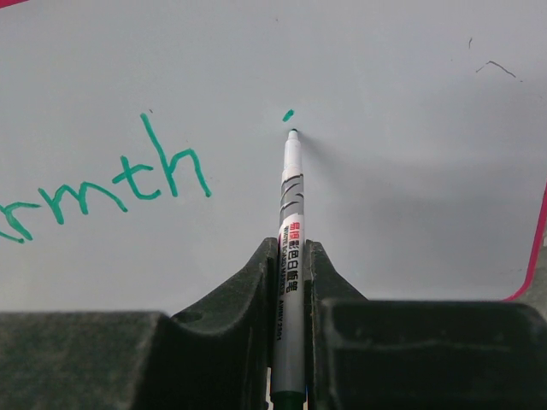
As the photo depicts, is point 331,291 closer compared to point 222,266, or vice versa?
point 331,291

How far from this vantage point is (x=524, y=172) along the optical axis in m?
0.213

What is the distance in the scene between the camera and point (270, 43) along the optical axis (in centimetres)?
16.1

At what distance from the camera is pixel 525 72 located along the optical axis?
0.569 ft

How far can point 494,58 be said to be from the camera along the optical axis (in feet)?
0.553

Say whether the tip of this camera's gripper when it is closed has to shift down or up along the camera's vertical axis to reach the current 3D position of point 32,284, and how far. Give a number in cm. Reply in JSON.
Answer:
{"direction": "down", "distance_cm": 3.1}

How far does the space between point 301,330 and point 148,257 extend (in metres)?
0.157

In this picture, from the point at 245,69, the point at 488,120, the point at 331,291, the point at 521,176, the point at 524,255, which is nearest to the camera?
the point at 331,291

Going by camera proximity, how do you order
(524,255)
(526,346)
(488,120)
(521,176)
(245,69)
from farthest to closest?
(524,255), (521,176), (488,120), (245,69), (526,346)

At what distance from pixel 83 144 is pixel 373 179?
5.95 inches

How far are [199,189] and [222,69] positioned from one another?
0.067 m

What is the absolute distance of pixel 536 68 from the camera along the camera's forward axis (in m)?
0.172

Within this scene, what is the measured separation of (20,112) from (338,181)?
156 mm

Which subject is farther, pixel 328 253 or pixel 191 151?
pixel 328 253

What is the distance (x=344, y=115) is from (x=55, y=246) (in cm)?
18.0

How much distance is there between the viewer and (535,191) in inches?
8.80

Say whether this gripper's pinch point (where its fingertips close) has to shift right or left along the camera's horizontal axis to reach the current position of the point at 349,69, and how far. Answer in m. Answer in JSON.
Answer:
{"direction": "right", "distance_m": 0.026}

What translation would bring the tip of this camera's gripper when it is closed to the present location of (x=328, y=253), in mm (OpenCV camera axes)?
(28, 14, 95)

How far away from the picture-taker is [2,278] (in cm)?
23.9

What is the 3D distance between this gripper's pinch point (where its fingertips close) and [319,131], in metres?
0.069

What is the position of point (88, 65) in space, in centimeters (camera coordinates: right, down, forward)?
(-7.8, -6.0, 16.5)

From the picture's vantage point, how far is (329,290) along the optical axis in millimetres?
92

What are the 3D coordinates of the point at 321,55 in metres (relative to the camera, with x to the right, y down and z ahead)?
(0.022, -0.067, 0.166)

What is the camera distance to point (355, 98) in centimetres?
17.8

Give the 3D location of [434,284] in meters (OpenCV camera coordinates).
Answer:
(0.124, 0.061, 0.273)

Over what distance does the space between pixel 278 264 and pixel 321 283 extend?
32 mm

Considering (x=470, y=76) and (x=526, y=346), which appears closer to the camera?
(x=526, y=346)
